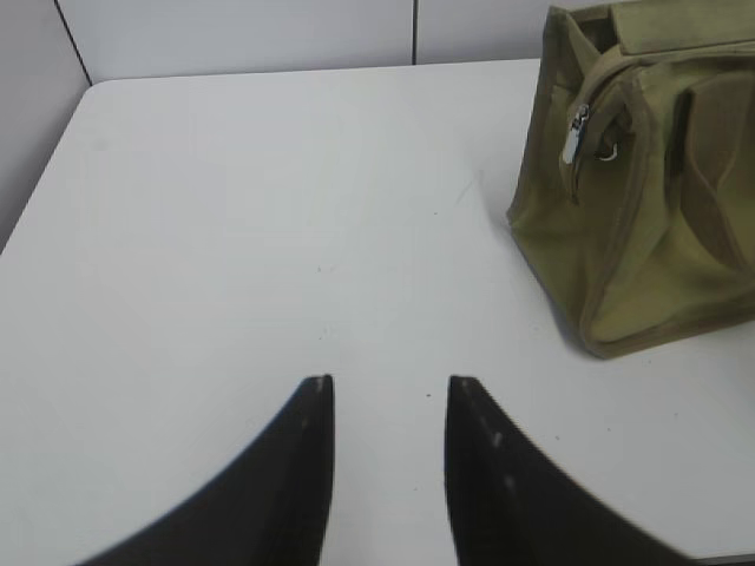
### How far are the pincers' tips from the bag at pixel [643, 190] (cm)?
approximately 26.7 centimeters

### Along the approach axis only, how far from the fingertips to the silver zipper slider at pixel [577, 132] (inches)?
approximately 10.5 inches

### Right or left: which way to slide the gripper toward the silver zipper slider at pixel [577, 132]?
right

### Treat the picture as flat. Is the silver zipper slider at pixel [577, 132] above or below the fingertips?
above

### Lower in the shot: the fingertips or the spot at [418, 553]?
the spot at [418, 553]

